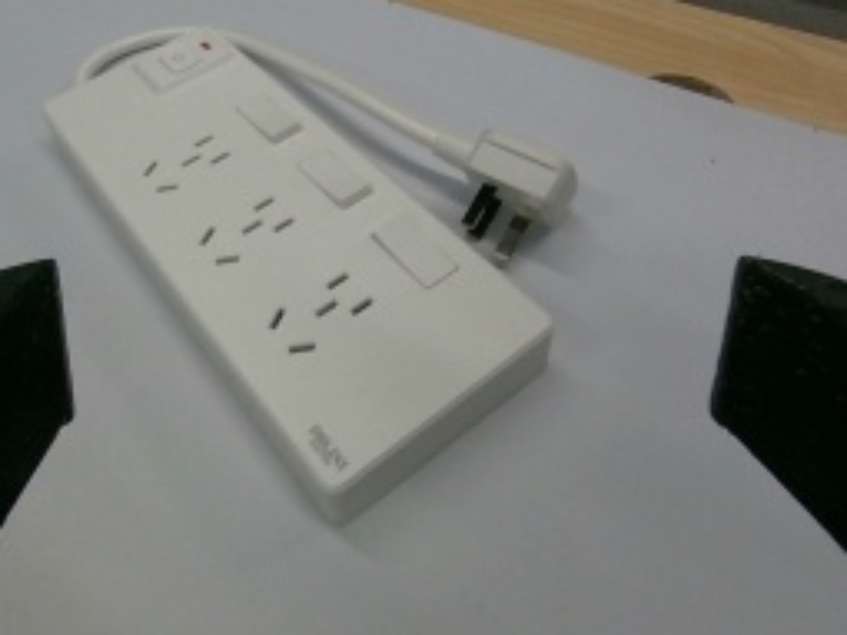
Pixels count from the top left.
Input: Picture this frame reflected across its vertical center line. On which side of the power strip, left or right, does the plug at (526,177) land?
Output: left
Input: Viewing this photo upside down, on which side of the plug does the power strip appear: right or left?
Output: right
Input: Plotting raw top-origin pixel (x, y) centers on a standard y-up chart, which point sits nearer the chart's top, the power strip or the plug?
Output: the power strip
